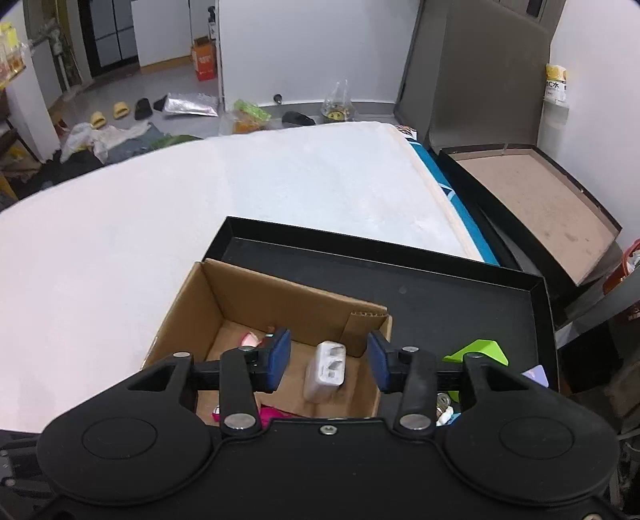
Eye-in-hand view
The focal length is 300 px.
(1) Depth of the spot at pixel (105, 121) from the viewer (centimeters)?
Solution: 128.9 centimeters
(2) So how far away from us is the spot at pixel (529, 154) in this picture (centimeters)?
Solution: 64.4 centimeters
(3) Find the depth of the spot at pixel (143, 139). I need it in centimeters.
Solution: 119.9 centimeters
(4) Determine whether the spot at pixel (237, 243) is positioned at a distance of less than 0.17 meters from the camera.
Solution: no
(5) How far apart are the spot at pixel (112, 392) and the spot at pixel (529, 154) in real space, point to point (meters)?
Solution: 0.911 meters
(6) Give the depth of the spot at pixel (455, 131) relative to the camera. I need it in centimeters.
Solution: 60.6 centimeters
